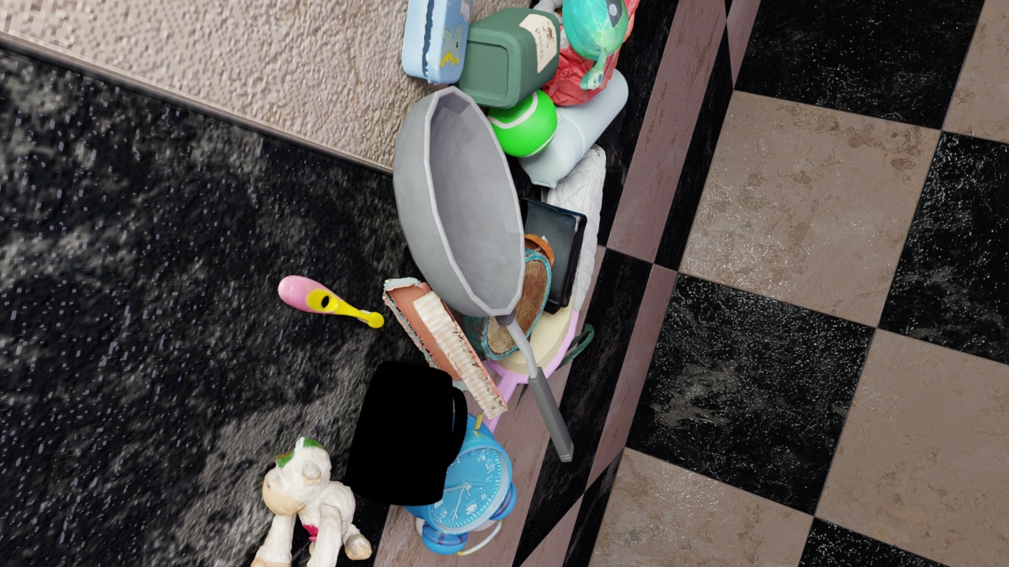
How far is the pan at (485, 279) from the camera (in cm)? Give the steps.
Edge pixels: (470, 97), (560, 459)
Actual span parallel to the image plane ≈ 31.0 cm
Span in pixels = sqrt((560 - 470)^2 + (459 - 97)^2) = 373 px
Focal length ≈ 720 px
Depth = focal length * actual span / span in pixels = 720 * 31.0 / 373 = 59.8 cm
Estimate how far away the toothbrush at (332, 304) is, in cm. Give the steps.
Edge pixels: (278, 284), (382, 325)
Actual span parallel to the image plane ≈ 7.9 cm
Span in pixels = sqrt((382 - 278)^2 + (325 - 284)^2) = 112 px
Depth = focal length * actual span / span in pixels = 720 * 7.9 / 112 = 50.8 cm
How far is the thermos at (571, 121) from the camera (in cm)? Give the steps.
Edge pixels: (618, 70), (531, 181)
Actual span parallel to the image plane ≈ 16.0 cm
Span in pixels = sqrt((618 - 531)^2 + (181 - 70)^2) = 141 px
Depth = focal length * actual span / span in pixels = 720 * 16.0 / 141 = 81.7 cm
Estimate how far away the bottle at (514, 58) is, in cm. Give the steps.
Edge pixels: (464, 60), (558, 60)
Actual span parallel to the image plane ≈ 8.0 cm
Span in pixels = 558 - 464 = 94 px
Depth = focal length * actual span / span in pixels = 720 * 8.0 / 94 = 61.3 cm
